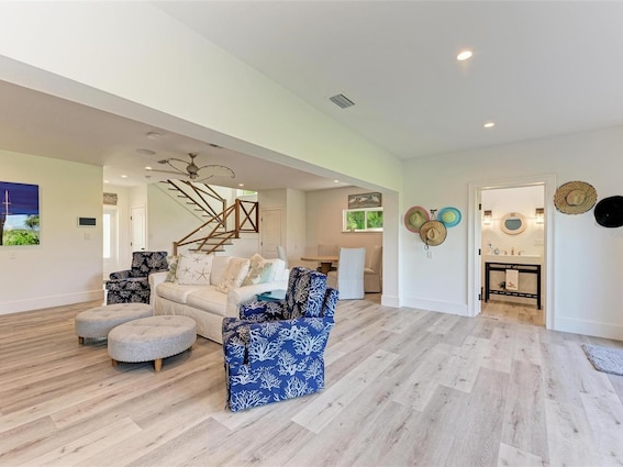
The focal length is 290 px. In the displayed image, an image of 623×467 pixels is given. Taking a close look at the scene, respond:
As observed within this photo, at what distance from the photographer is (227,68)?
2209 mm

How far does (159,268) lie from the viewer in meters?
5.34

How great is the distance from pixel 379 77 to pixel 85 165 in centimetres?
550

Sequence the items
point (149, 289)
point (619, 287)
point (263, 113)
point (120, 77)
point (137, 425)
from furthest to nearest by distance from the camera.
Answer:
point (149, 289) > point (619, 287) > point (263, 113) > point (137, 425) > point (120, 77)

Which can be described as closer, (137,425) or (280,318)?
(137,425)

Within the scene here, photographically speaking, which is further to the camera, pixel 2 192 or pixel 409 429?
pixel 2 192

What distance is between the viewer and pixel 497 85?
2716 mm

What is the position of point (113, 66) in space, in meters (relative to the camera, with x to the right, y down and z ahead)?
(-1.10, -0.93, 1.57)

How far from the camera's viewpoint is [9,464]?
5.08 feet

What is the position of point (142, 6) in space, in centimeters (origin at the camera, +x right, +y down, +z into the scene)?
(-101, -135, 168)

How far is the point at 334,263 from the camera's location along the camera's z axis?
22.6 feet

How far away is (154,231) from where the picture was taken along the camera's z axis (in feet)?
25.8

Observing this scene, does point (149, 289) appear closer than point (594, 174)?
No

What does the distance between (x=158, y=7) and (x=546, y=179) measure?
487 centimetres

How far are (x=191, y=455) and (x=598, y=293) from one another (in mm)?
4939

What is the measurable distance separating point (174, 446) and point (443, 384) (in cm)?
214

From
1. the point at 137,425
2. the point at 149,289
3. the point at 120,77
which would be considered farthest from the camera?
the point at 149,289

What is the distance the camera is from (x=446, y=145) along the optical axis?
14.8ft

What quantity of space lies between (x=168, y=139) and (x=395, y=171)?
3.57m

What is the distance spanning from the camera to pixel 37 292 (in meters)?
4.71

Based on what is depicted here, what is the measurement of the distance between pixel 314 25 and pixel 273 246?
22.3ft

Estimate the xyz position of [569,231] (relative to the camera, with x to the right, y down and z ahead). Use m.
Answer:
(3.42, -0.03, 4.07)

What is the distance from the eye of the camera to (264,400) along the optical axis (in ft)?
7.15
